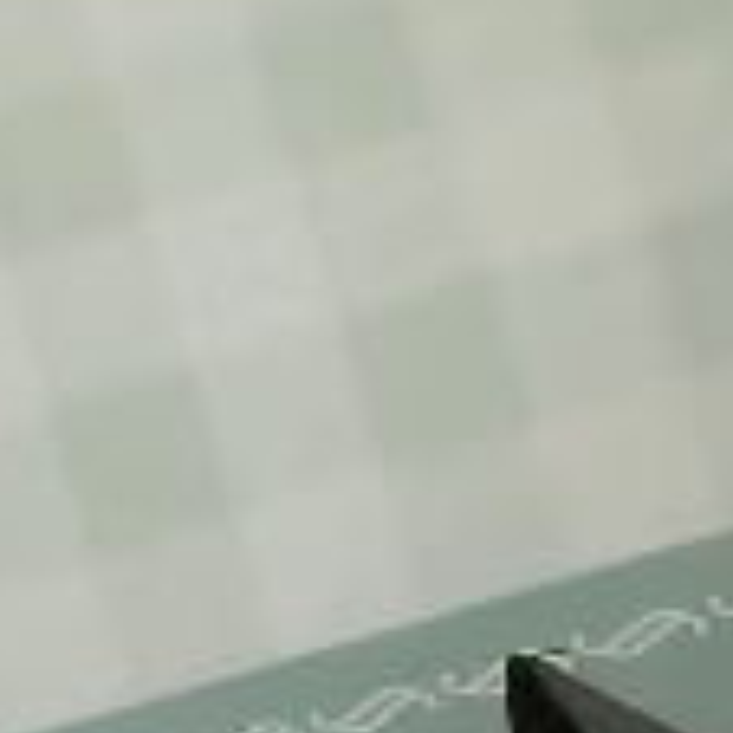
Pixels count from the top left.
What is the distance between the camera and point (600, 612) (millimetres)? 398 mm.
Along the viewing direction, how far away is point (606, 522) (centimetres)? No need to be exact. 40 cm.
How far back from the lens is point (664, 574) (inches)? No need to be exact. 16 in.
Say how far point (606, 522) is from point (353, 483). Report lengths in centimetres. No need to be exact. 6 cm.
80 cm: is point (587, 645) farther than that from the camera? No.
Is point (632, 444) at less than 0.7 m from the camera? Yes.
